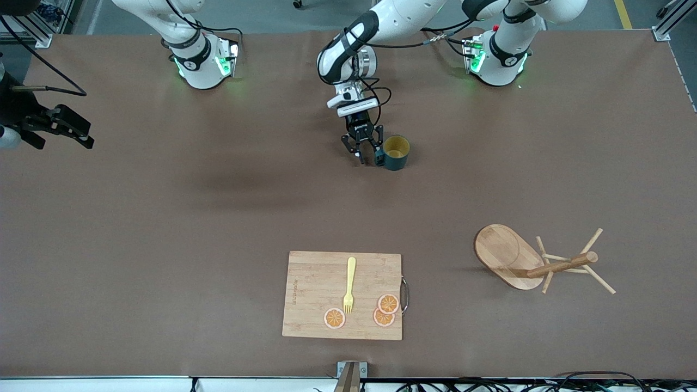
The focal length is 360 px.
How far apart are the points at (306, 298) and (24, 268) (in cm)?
84.6
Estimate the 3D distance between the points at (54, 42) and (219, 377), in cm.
138.7
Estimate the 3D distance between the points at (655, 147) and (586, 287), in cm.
55.7
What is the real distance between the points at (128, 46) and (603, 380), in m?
1.891
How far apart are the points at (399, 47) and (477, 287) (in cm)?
88.9
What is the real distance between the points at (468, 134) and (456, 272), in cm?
46.6
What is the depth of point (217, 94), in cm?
128.2
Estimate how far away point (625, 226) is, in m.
1.085
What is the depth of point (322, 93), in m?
1.271
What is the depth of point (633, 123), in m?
1.216
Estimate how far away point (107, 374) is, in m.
0.970
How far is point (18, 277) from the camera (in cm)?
105.7
